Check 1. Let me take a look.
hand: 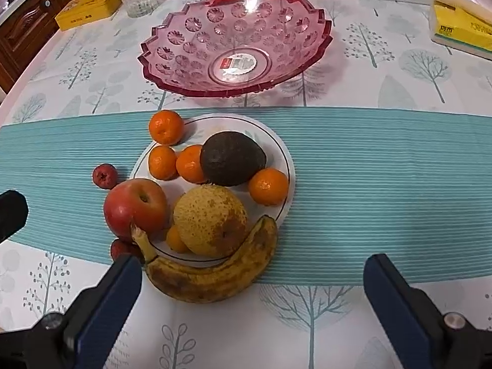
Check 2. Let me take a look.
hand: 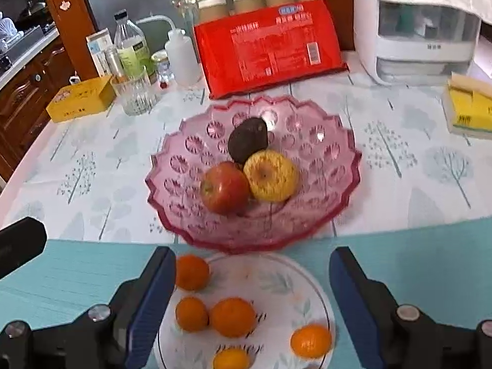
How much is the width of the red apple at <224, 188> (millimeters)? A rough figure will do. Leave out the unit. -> 63
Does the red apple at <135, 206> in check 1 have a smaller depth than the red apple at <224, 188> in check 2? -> yep
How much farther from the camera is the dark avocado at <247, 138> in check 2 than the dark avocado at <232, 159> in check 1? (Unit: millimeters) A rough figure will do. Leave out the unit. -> 118
